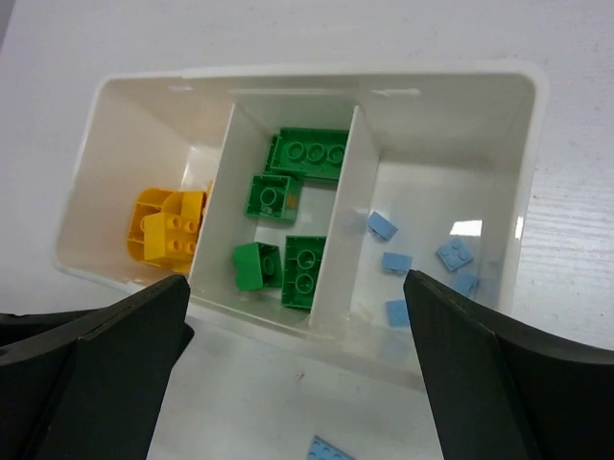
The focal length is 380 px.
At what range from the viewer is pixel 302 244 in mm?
257

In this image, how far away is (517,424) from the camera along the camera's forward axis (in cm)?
7.0

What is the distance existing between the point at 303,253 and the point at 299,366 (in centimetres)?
8.4

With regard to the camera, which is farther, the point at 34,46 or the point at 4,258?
the point at 34,46

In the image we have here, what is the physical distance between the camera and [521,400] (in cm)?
6.8

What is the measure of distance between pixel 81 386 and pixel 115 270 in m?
0.22

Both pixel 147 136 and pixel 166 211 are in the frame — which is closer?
pixel 166 211

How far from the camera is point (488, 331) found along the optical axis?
8.6cm

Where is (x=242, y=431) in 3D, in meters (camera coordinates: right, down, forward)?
(-0.049, 0.147, 0.279)

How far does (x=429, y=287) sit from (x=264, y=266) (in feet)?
0.52

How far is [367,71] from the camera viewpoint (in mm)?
186

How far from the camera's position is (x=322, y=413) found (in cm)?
25.7

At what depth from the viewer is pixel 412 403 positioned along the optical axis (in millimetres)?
236

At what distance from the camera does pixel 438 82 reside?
18.2cm

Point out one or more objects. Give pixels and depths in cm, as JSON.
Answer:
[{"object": "white tray", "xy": [307, 72], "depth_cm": 19.7}]

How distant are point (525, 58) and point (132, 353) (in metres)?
0.28

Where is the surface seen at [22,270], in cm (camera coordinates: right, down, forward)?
(-31.8, 4.2, 41.6)
